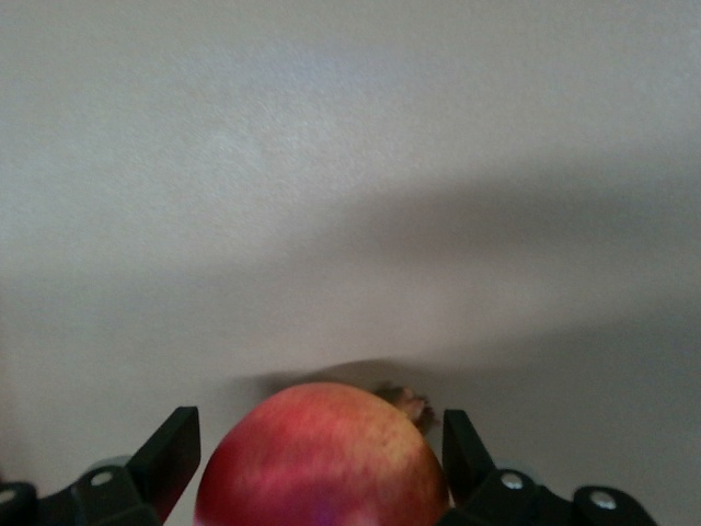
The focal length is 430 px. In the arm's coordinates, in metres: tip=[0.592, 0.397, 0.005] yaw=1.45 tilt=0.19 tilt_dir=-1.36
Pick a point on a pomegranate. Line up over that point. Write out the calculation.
Pomegranate: pixel (323, 460)
Spot straight below the gripper: (325, 419)
Gap right in the picture ≈ 0.009 m
Gap up in the picture ≈ 0.009 m (measured parallel to the ground, though from here the point appears below the landing spot)
Picture right, in the arm's axes = (cos(yaw), sin(yaw)) = (cos(1.45), sin(1.45)) = (0.121, 0.993)
Picture up, in the arm's axes = (-sin(yaw), cos(yaw)) = (-0.993, 0.121)
Move = gap right × picture right + gap up × picture up = 0.009 × (0.121, 0.993) + 0.009 × (-0.993, 0.121) = (-0.008, 0.010) m
Target = tip + move = (0.592, 0.397) + (-0.008, 0.010) = (0.584, 0.407) m
Length of the move = √((-0.008)² + 0.010²) = 0.013 m
Lined up before moving (within 0.02 m)? 0.013 < 0.02, so yes
